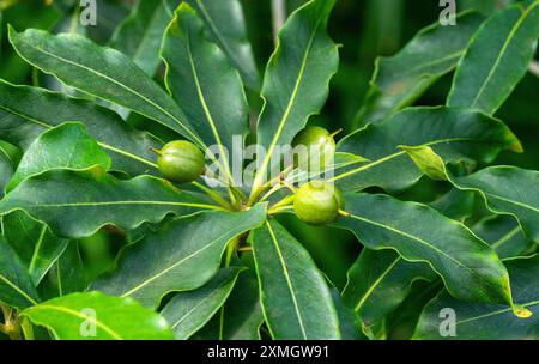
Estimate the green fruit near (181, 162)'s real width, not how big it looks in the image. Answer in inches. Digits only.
0.5

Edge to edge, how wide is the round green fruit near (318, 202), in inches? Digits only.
0.5

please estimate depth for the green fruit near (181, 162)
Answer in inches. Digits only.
14.3

